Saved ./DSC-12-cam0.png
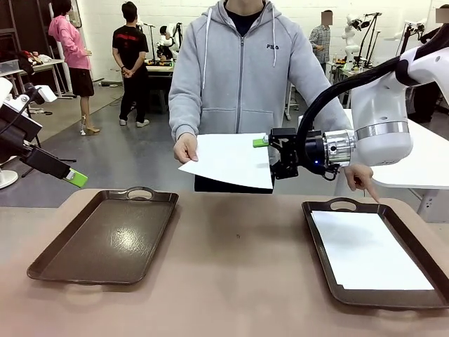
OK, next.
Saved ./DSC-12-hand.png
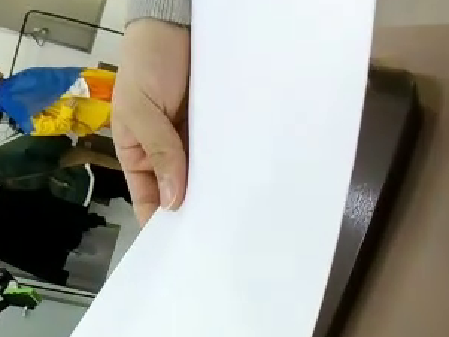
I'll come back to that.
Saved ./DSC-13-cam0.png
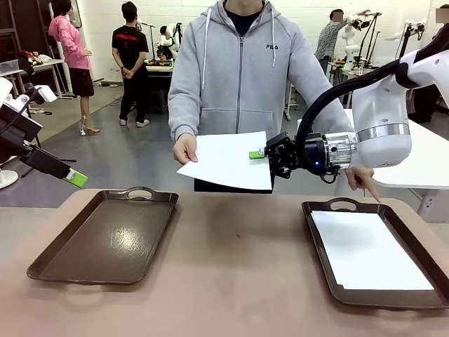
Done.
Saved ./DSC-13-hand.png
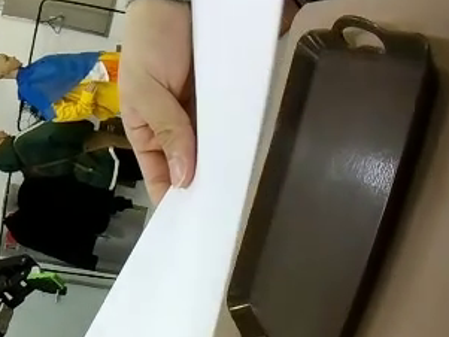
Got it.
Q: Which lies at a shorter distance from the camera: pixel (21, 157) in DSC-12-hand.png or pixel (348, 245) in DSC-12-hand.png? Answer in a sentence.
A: Of pixel (21, 157) in DSC-12-hand.png and pixel (348, 245) in DSC-12-hand.png, the one in front from the camera's view is pixel (348, 245) in DSC-12-hand.png.
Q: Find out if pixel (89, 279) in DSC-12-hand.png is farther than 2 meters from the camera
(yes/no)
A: yes
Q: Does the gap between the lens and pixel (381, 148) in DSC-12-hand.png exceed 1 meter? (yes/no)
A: no
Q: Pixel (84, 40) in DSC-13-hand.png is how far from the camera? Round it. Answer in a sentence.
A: Pixel (84, 40) in DSC-13-hand.png appears at a camera distance of 3.9 meters.
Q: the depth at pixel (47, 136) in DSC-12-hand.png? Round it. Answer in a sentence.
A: The camera is separated from pixel (47, 136) in DSC-12-hand.png by 3.2 meters.
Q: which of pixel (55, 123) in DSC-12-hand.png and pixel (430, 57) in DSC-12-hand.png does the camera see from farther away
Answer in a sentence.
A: Between pixel (55, 123) in DSC-12-hand.png and pixel (430, 57) in DSC-12-hand.png, the greater distance from the camera belongs to pixel (55, 123) in DSC-12-hand.png.
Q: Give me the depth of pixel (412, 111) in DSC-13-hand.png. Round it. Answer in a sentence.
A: Measured from the camera, pixel (412, 111) in DSC-13-hand.png is 0.4 meters away.
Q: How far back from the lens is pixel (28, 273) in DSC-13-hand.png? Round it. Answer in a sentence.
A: The distance from the camera to pixel (28, 273) in DSC-13-hand.png is 0.5 meters.
